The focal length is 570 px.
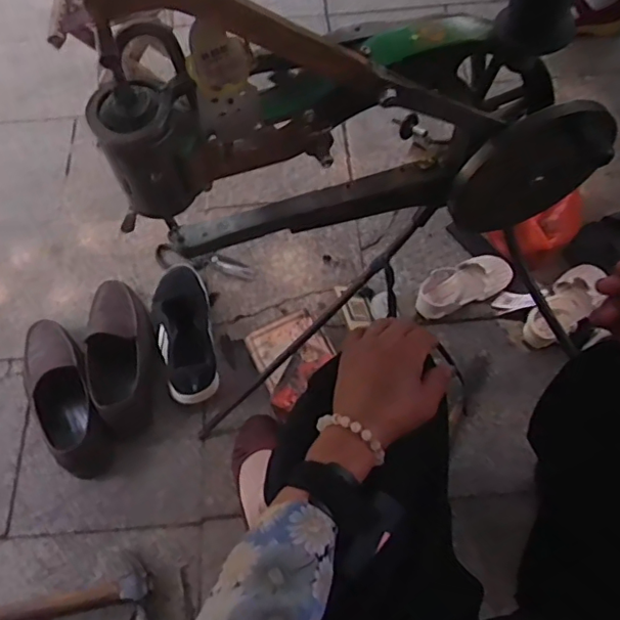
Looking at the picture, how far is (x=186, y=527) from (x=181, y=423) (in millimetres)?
159

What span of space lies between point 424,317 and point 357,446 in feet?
1.78

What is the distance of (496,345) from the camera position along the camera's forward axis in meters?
0.92

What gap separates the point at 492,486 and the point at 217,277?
0.58m

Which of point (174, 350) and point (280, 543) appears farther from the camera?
point (174, 350)

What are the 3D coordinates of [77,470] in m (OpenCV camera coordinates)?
(-0.355, 0.244, 0.872)

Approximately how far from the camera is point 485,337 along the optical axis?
0.93 meters

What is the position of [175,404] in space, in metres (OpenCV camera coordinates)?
(-0.218, 0.153, 0.927)

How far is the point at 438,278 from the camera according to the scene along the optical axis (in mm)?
947

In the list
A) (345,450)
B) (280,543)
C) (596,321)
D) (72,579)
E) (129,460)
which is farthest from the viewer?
(129,460)

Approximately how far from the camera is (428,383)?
48.1 centimetres

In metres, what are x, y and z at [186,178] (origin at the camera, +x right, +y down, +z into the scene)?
(-0.095, -0.101, 0.441)

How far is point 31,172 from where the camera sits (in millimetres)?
1183

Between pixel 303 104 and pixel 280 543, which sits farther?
pixel 303 104

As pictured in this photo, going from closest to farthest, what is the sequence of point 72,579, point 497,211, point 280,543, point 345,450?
point 280,543, point 345,450, point 497,211, point 72,579

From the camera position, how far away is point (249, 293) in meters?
1.03

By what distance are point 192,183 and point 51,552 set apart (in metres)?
0.67

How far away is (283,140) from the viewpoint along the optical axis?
1.492ft

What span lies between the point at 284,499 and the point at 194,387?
0.49m

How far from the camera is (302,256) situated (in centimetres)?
105.0

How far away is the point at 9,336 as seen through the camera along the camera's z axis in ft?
3.32

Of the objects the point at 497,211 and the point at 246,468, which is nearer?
the point at 497,211

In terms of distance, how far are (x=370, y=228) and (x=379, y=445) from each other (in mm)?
663
